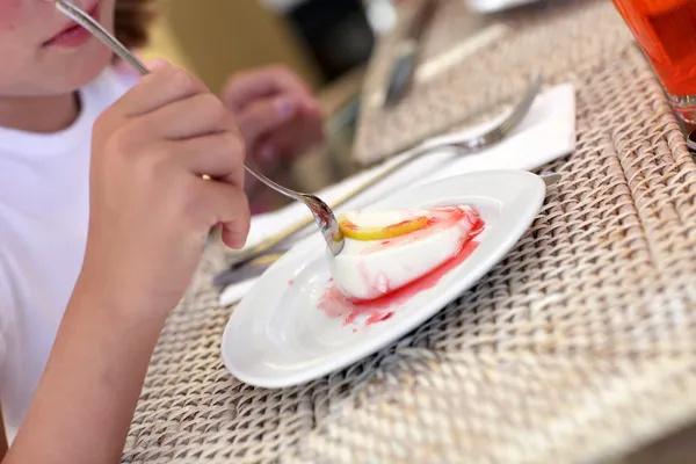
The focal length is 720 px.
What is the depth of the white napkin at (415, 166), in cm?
60.3
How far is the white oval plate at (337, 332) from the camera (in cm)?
43.0
